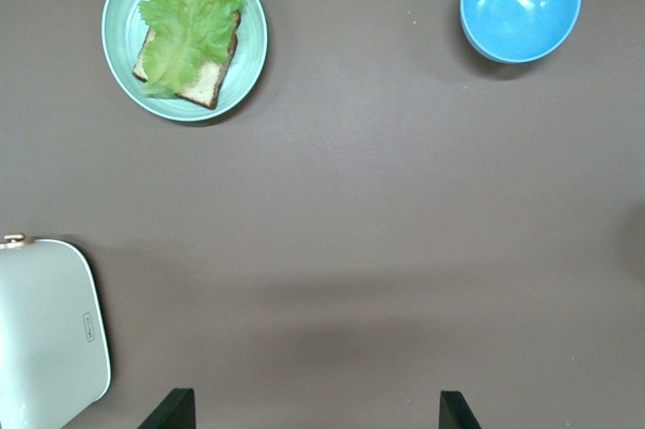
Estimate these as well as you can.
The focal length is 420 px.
**Question:** How far forward must the end effector still travel before its fingertips draw even with the white toaster at (49, 340)?
**Answer:** 28.5 centimeters

**Question:** What lateral correction lines the TCP up with the white toaster at (49, 340)?
**Answer:** left by 31.8 centimeters

